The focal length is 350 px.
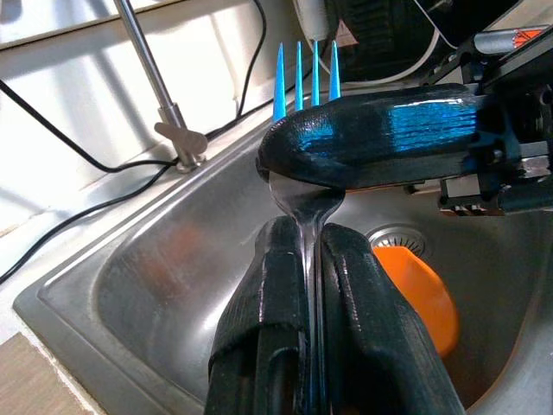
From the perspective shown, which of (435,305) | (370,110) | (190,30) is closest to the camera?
(370,110)

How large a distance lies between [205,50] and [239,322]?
1.907 feet

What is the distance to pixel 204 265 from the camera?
0.464 m

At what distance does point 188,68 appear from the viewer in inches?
21.21

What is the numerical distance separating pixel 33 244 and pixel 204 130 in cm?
28.9

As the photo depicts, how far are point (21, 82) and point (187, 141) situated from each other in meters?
0.188

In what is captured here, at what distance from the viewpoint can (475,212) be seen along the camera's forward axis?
12.4cm

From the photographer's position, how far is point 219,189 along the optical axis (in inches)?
18.73

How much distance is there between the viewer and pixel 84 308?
30.0 cm

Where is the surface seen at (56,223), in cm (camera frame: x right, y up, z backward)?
(-27.3, -1.6, -41.6)

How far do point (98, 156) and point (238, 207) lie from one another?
0.650 ft

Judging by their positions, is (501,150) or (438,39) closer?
(501,150)

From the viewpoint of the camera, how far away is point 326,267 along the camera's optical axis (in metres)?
0.078

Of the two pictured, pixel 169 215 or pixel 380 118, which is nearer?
pixel 380 118

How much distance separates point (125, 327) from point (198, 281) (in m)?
0.143

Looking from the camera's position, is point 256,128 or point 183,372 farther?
point 256,128

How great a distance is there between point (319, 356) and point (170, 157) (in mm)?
490

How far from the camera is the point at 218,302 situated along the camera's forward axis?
0.475 meters

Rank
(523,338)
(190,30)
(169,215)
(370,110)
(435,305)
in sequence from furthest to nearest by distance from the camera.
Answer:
1. (190,30)
2. (169,215)
3. (435,305)
4. (523,338)
5. (370,110)

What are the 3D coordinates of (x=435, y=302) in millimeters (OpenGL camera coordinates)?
(160, -96, -363)

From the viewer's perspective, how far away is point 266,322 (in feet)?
0.197

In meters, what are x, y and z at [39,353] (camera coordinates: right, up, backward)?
(-0.186, -0.109, -0.264)

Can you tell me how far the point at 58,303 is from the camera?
1.026 feet
